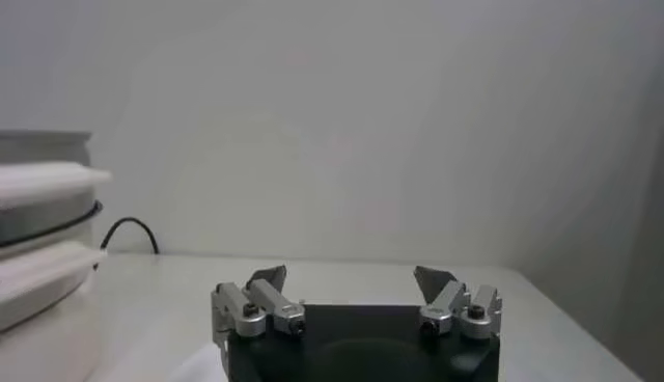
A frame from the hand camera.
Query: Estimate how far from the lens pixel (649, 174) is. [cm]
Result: 53.5 centimeters.
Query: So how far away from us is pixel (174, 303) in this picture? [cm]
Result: 44.8 centimeters.
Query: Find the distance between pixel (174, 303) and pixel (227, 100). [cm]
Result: 32.3 centimeters.
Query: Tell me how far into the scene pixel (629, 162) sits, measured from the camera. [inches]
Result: 21.0 inches.
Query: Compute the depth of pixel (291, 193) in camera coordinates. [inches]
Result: 22.9 inches.
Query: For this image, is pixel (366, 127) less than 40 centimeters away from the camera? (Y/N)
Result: N.
